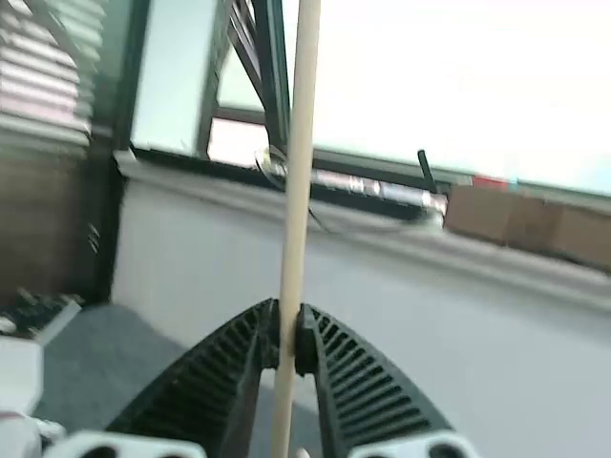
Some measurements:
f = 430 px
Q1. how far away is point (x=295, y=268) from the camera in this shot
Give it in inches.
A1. approx. 4.9 inches

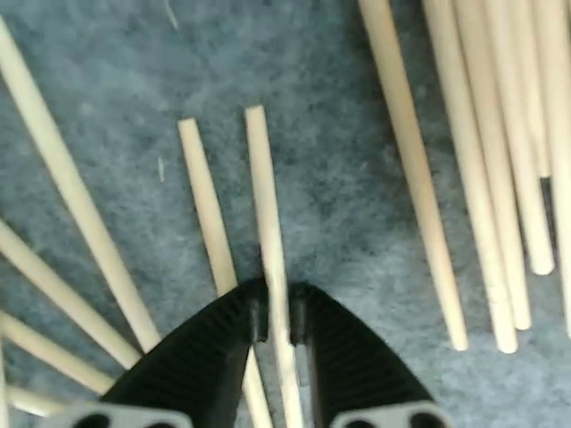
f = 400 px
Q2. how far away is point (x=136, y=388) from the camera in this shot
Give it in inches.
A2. approx. 3.2 inches

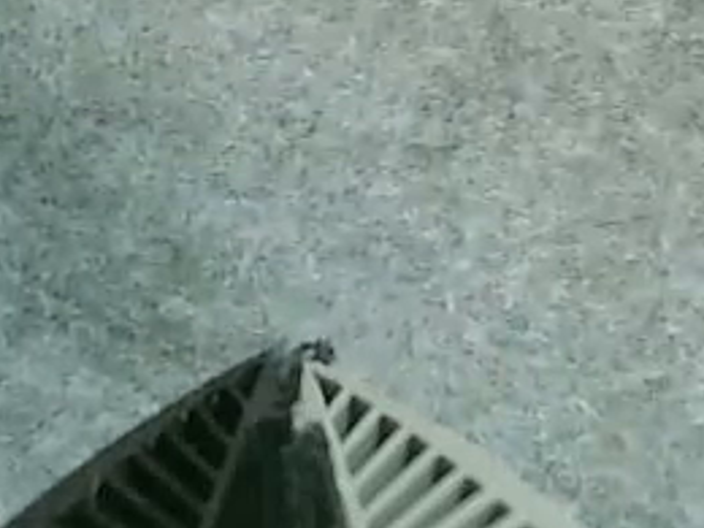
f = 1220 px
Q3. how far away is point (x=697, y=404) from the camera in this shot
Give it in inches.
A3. approx. 8.0 inches

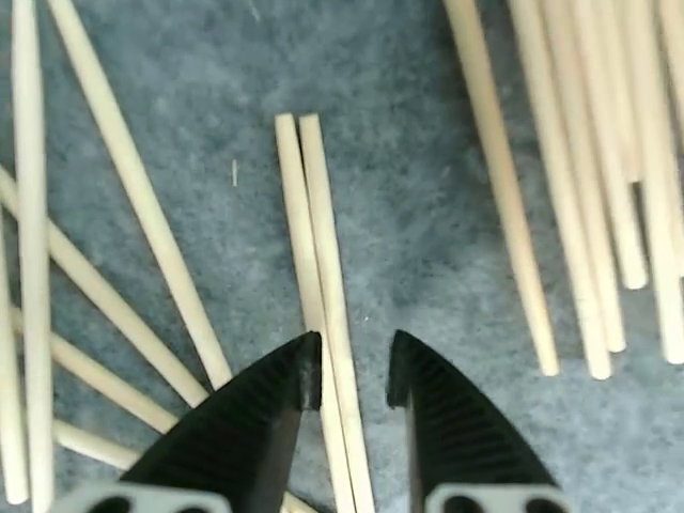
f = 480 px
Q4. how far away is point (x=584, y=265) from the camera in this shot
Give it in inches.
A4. approx. 4.8 inches

